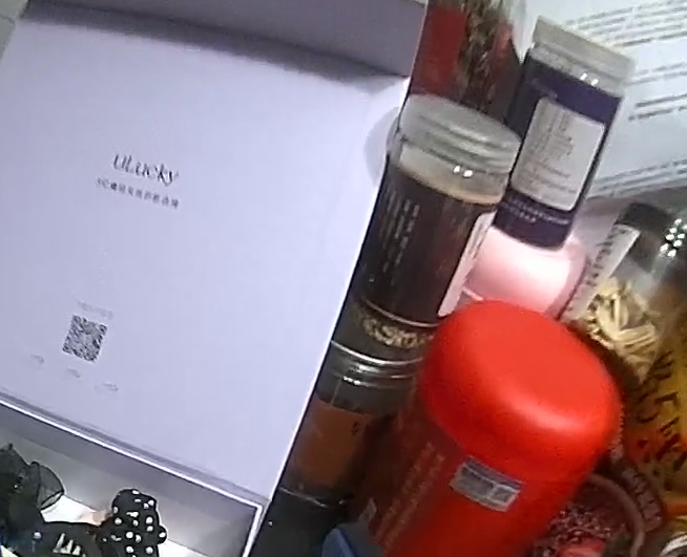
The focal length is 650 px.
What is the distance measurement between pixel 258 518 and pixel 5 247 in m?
0.188

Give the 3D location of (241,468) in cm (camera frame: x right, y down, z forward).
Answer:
(-4.6, 8.8, 28.9)

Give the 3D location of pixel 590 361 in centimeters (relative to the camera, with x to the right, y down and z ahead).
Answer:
(12.3, 3.6, 30.0)

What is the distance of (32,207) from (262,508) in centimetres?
19.1

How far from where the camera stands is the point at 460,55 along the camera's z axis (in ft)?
1.205

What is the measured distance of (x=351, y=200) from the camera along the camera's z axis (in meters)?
0.311

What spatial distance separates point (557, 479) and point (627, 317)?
0.097 m

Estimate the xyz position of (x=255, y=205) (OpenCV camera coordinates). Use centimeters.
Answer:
(-4.1, -3.5, 30.8)

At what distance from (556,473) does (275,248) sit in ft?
0.539

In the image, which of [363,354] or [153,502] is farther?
[363,354]

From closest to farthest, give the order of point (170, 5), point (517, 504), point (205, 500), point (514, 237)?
point (517, 504) < point (205, 500) < point (170, 5) < point (514, 237)

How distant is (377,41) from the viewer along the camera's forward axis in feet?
1.002

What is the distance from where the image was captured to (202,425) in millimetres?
291

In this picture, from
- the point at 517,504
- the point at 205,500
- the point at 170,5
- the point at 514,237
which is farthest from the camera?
the point at 514,237

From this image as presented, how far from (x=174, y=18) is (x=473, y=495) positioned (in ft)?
0.925

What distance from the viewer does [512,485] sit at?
0.265 m

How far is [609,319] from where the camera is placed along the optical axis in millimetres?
312

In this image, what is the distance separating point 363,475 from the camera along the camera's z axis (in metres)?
0.348

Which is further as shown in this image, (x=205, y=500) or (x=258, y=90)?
(x=258, y=90)

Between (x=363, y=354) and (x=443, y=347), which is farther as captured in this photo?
(x=363, y=354)

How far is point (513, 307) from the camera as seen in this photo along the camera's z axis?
0.319m

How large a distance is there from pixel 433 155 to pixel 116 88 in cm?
16.5

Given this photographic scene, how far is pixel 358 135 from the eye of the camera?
31.7 centimetres
